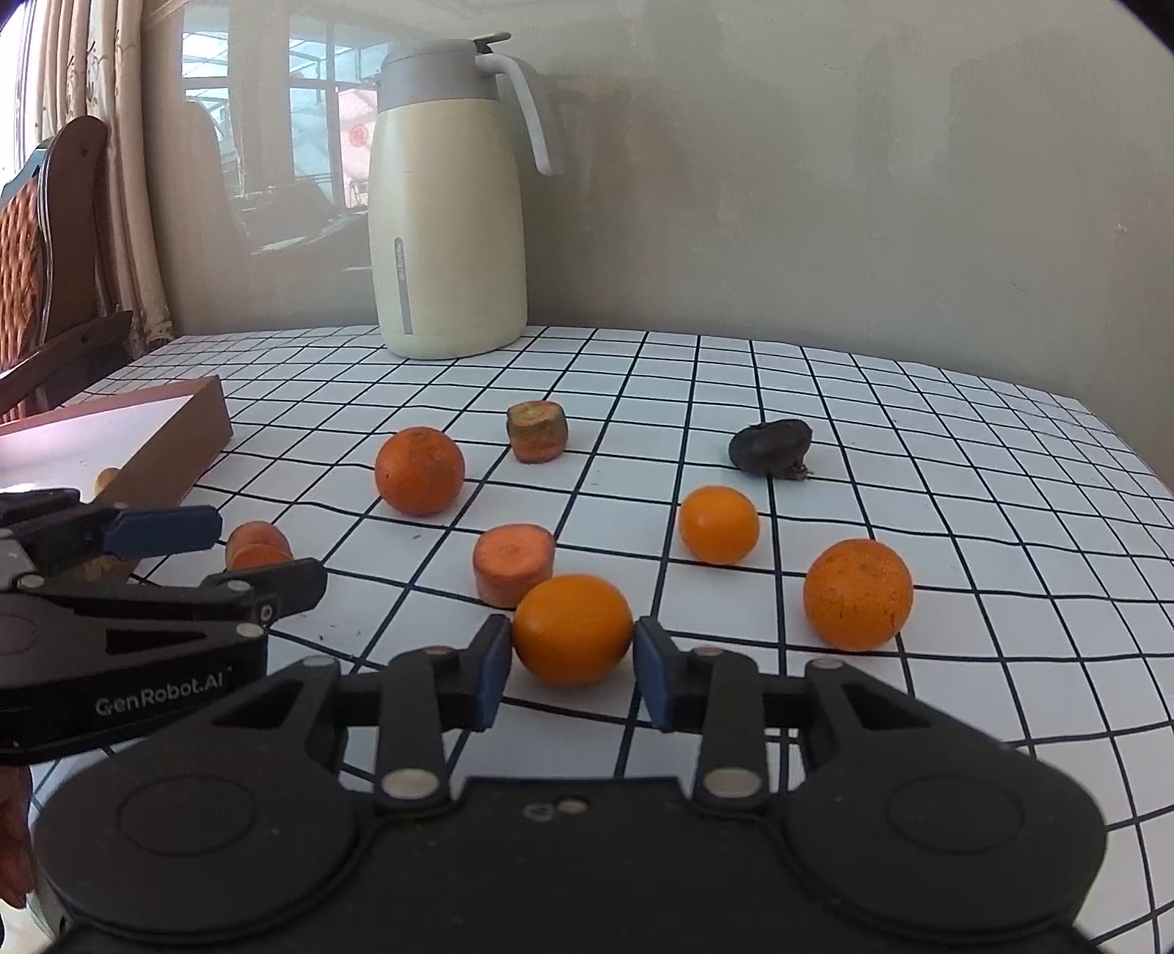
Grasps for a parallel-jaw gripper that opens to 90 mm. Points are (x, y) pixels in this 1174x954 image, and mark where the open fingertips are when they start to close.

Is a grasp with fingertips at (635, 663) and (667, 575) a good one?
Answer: No

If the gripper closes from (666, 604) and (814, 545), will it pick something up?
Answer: No

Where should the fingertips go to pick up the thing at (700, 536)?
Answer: [[654, 550], [766, 525]]

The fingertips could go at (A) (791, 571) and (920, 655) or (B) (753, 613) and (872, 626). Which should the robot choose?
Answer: A

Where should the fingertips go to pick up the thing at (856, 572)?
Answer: [[773, 586], [925, 649]]

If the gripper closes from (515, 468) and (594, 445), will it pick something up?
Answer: No

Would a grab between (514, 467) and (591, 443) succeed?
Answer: No

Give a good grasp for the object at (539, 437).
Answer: [[489, 445], [587, 438]]

